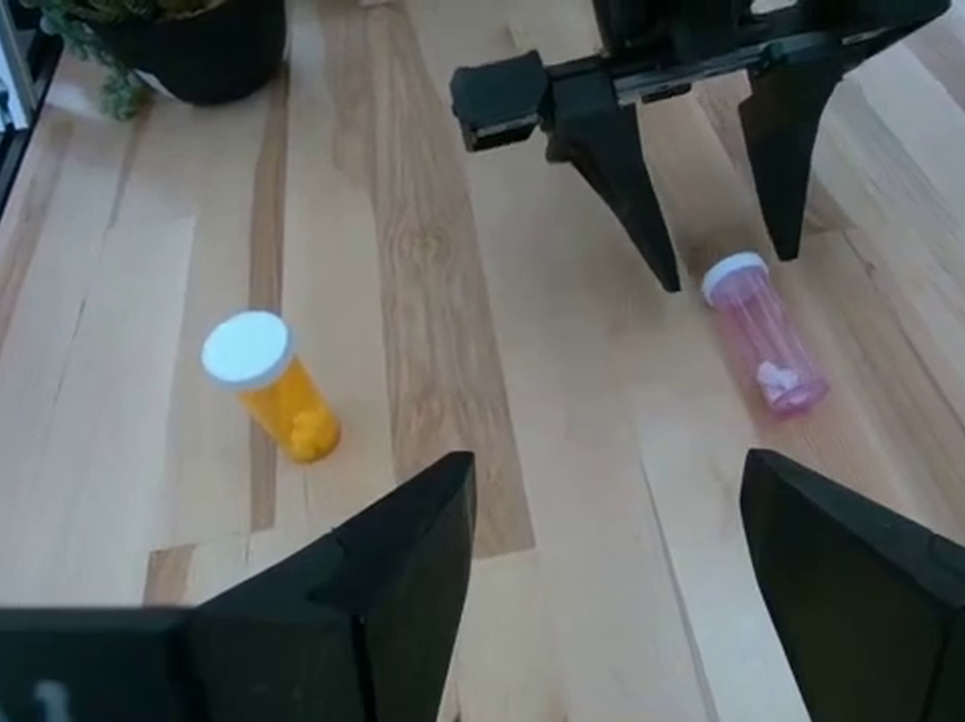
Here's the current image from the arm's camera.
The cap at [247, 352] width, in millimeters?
27 mm.

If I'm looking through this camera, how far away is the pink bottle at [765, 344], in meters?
0.265 m.

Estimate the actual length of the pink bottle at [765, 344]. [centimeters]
6.5 cm.

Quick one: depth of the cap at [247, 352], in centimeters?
20.0 cm.

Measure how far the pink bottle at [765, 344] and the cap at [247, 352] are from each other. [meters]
0.191 m.

